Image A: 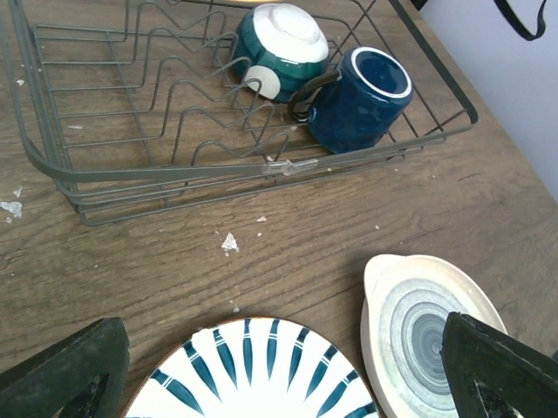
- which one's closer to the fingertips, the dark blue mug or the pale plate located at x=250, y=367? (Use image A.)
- The pale plate.
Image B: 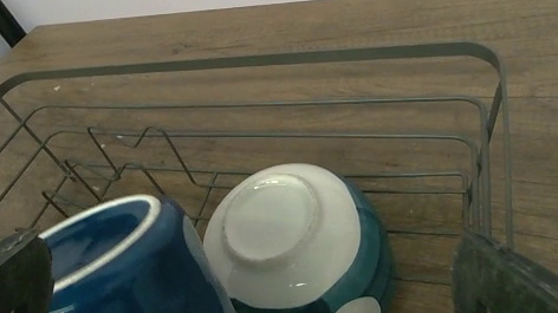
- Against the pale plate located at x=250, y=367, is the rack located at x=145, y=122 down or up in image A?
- Up.
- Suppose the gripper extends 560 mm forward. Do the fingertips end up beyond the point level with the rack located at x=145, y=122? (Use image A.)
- Yes.
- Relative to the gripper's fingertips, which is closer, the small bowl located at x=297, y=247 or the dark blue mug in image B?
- The dark blue mug.
